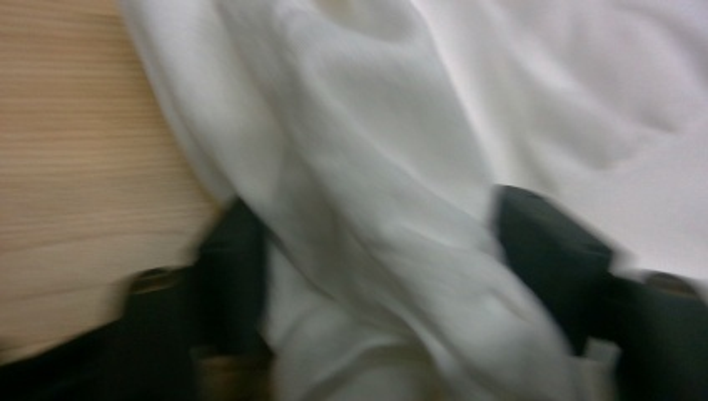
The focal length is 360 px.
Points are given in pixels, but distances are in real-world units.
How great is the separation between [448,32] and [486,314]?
12.3 centimetres

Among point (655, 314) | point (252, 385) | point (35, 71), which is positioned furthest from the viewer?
point (35, 71)

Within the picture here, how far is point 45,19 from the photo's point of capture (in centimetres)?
12.3

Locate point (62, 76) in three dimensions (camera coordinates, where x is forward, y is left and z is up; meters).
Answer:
(0.116, 0.094, 0.040)

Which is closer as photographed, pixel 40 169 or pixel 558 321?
pixel 558 321

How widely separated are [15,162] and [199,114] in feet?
0.194

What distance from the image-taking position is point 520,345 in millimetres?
75

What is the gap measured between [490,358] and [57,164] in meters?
0.128

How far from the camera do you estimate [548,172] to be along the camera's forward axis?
5.94 inches

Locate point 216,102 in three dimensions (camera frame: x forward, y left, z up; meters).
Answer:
(0.092, 0.035, 0.025)

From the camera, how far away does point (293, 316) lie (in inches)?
3.69

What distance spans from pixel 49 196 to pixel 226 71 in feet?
0.211

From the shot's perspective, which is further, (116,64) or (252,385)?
(116,64)

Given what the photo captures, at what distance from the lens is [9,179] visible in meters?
0.100

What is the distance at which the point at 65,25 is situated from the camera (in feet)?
0.407

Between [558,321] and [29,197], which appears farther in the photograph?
[29,197]

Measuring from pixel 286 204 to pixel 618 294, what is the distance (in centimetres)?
7.1

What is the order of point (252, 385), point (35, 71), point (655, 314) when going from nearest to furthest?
point (655, 314) < point (252, 385) < point (35, 71)

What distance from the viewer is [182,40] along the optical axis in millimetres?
93

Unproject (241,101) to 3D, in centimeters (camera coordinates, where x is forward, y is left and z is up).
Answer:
(9.2, 2.9, 2.5)

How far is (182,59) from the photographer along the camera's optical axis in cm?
9.3

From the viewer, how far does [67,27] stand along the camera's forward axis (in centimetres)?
12.4

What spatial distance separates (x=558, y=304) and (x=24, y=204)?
13.8 centimetres
